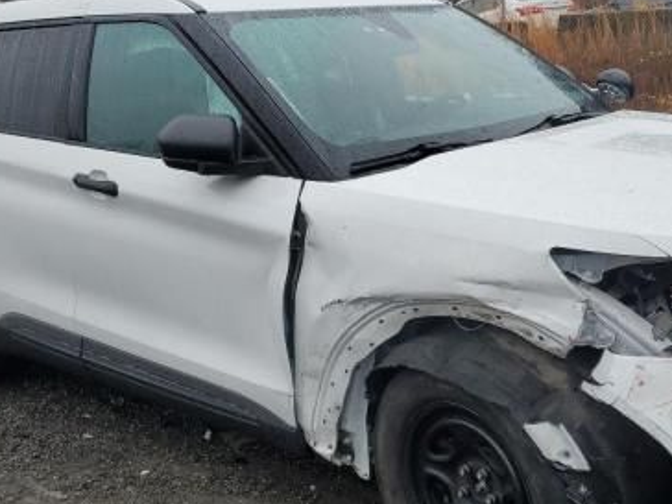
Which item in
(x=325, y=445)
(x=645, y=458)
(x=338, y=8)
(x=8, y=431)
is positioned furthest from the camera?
(x=8, y=431)

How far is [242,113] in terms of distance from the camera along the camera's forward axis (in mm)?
3304

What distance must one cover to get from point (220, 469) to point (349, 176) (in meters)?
1.53

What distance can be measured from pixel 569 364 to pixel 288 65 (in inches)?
60.4

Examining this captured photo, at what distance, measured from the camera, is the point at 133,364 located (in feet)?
12.5

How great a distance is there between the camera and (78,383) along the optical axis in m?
5.12

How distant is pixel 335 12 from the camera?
388 centimetres

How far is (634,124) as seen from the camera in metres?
3.66

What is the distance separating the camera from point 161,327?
145 inches

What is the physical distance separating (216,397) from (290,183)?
83 cm

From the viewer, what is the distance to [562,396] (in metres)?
2.46

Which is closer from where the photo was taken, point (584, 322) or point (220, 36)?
point (584, 322)

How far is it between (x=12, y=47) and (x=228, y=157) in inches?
72.3

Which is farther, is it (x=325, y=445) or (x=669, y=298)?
(x=325, y=445)

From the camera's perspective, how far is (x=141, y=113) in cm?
376

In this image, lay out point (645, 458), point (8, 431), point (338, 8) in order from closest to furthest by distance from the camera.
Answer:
point (645, 458) → point (338, 8) → point (8, 431)

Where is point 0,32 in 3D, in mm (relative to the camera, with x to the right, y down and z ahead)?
(-1467, -964, 4600)

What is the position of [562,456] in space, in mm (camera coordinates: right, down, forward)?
(556, 504, 2426)

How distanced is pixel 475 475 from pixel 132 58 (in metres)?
2.06

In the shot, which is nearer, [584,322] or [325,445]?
[584,322]

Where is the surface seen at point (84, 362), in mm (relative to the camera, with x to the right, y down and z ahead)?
(-992, 440, 4062)

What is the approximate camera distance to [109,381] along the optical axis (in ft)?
13.0

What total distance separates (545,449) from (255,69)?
164cm
